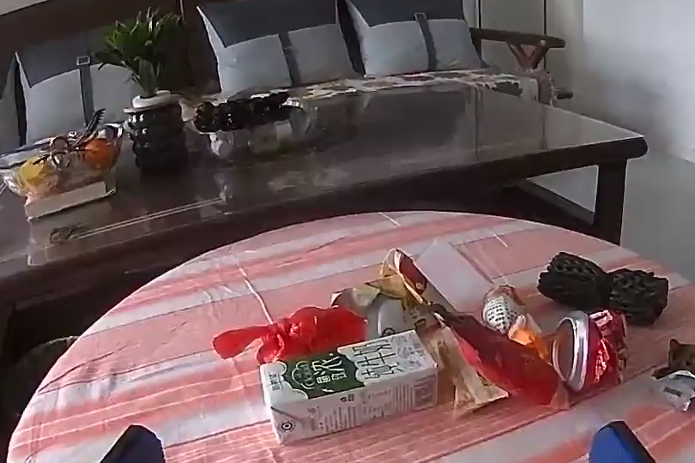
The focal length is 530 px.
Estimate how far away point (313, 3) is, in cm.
198.7
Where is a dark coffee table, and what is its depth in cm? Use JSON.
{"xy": [422, 153], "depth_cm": 83.7}
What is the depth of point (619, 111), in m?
2.743
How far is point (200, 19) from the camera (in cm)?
187.9
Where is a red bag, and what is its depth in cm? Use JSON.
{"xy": [293, 333], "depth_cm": 40.7}
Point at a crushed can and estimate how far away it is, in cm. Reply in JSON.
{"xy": [594, 346], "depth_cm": 34.1}
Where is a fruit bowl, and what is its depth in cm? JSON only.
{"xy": [62, 166], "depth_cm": 71.4}
